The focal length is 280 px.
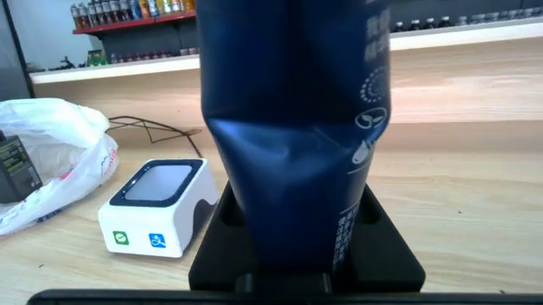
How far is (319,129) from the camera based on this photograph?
5.3 cm

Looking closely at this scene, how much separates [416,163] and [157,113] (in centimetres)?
61.9

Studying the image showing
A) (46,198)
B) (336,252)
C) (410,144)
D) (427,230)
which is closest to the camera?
(336,252)

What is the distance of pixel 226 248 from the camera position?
2.90 inches

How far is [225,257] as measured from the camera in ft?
0.234

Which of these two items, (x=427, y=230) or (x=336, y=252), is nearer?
(x=336, y=252)

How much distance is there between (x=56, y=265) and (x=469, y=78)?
2.210ft

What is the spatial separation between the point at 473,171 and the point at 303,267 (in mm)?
405

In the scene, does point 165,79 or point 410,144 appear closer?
point 410,144

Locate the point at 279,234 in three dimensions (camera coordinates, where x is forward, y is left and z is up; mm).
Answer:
(63, -2, -19)

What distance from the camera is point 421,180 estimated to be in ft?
1.213

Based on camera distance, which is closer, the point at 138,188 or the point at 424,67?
the point at 138,188

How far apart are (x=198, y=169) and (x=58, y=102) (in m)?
0.373

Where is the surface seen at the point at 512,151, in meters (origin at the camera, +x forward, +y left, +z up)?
(0.405, -0.355, -0.001)

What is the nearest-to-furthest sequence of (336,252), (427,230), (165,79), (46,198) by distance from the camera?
(336,252) < (427,230) < (46,198) < (165,79)

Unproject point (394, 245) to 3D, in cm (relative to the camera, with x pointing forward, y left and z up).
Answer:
(7.3, -3.3, -2.5)

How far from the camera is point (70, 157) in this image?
0.555 m

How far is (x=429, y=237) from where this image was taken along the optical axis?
28.1 centimetres

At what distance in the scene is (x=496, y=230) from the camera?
27.8 centimetres

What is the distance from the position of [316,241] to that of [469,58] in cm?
55.8

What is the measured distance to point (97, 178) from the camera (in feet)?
1.473

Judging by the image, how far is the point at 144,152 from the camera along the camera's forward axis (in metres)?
0.609

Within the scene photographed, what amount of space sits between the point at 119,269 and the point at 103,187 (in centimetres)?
22.7
